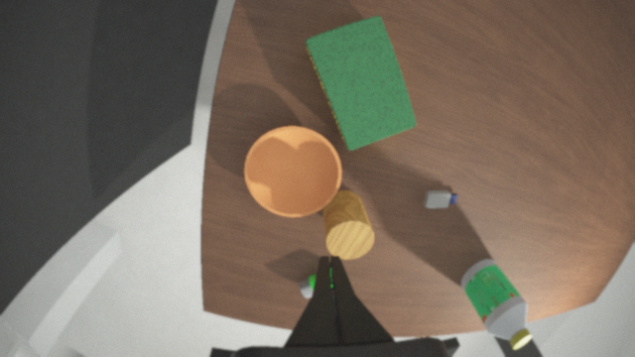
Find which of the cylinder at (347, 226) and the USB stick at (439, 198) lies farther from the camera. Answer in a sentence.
That would be the USB stick.
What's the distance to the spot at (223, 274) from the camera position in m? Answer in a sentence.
I'd say 0.315 metres.
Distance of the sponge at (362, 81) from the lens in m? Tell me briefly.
Estimated at 0.193 metres.
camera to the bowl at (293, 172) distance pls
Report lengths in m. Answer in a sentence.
The bowl at (293, 172) sits about 0.256 metres away.
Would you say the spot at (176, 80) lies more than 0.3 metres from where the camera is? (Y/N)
Y
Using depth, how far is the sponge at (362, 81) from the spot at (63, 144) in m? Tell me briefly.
Somewhere around 0.529 metres.
